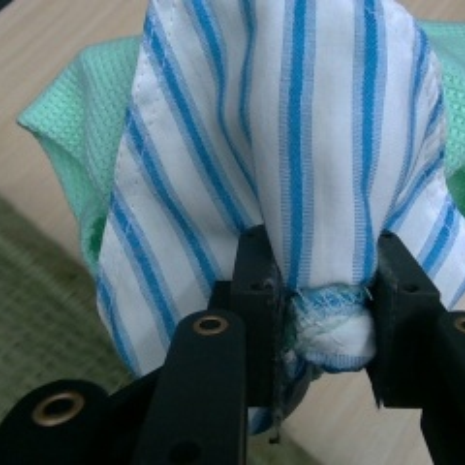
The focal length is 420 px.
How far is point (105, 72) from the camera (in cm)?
12.6
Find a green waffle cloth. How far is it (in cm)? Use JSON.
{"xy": [74, 115], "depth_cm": 13.3}
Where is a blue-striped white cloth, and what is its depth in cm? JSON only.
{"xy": [283, 136], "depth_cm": 8.2}
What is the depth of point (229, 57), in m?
0.09
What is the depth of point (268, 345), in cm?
7.8
